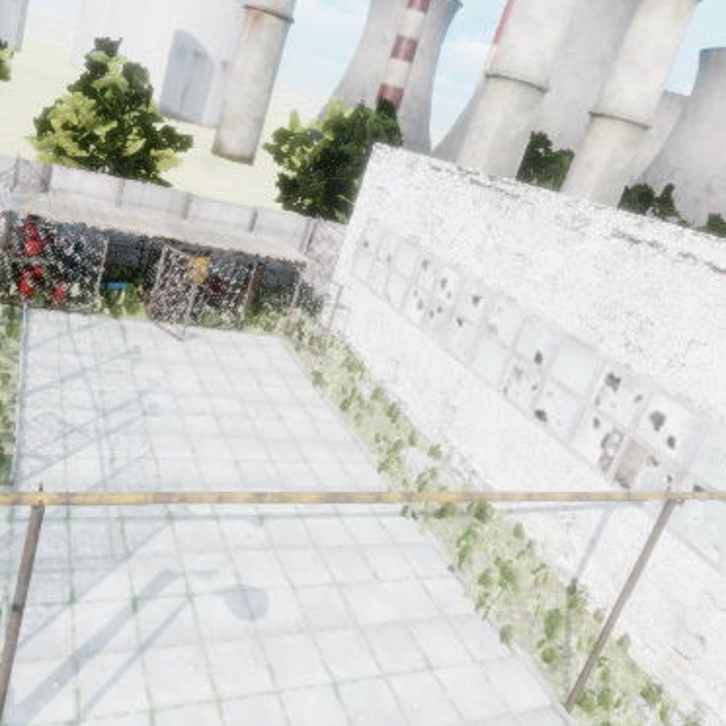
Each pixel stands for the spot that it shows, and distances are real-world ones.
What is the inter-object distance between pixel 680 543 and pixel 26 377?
50.5ft

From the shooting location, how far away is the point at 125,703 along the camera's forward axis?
373 inches

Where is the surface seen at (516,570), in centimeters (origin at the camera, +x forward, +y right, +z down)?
(1523, 329, 445)

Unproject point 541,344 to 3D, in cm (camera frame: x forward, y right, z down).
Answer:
(2372, 636, -85)

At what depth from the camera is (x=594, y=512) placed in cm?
1531

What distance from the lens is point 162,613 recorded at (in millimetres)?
11049

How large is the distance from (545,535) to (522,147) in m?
18.5

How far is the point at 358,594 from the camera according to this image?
1315cm

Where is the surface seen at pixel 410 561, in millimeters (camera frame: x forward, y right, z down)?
(14713, 945, 4197)

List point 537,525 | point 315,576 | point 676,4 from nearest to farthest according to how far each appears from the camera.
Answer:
point 315,576 → point 537,525 → point 676,4

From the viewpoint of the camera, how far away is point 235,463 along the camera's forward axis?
51.3 ft

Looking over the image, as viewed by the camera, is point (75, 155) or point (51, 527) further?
point (75, 155)

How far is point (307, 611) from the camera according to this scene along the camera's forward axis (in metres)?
12.3

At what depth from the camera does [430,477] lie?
59.8 ft

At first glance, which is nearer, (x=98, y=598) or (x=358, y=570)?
(x=98, y=598)

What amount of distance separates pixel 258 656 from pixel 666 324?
10282 millimetres

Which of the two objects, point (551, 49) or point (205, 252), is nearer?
point (205, 252)

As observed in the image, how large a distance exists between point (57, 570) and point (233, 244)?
44.0ft

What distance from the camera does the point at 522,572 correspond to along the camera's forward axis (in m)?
15.7

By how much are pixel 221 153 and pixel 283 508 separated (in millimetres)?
62618

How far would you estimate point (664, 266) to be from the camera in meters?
14.0

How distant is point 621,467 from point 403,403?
26.5ft

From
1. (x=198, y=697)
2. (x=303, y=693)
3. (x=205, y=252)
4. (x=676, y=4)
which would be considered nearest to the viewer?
(x=198, y=697)
